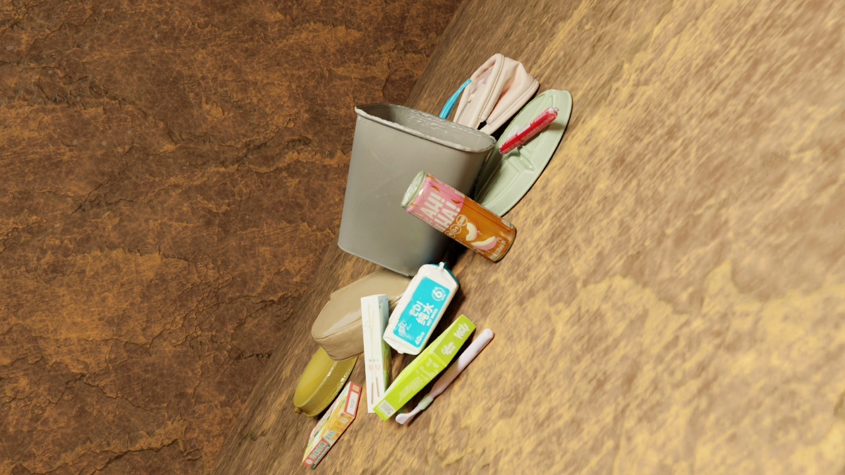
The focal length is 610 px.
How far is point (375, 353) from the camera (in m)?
0.841
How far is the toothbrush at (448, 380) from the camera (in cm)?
73.1
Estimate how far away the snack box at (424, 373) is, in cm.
76.2
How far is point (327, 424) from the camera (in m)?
1.065
